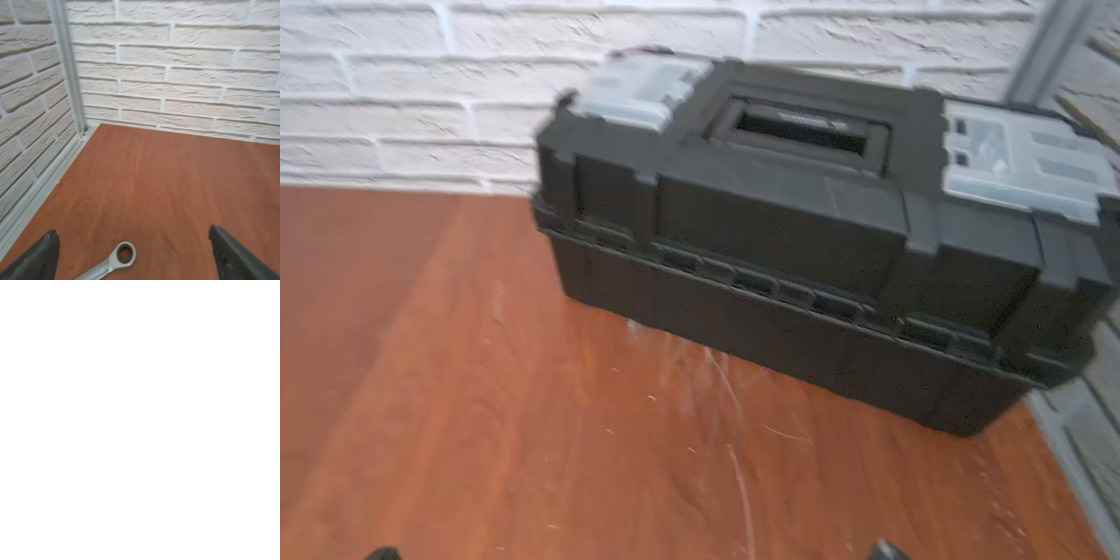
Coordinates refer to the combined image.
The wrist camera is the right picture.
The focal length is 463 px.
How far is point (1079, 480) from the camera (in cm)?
38.7
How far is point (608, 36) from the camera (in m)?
0.48
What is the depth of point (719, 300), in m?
0.38
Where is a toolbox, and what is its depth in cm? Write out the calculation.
Location: (819, 239)
Edges: (552, 109), (1110, 309)
Size in pixels = √((1110 - 552)² + (309 - 109)²) = 593 px
Actual size ≈ 38.9 cm
Distance = focal length · actual size / size in pixels = 463 · 38.9 / 593 = 30.4 cm
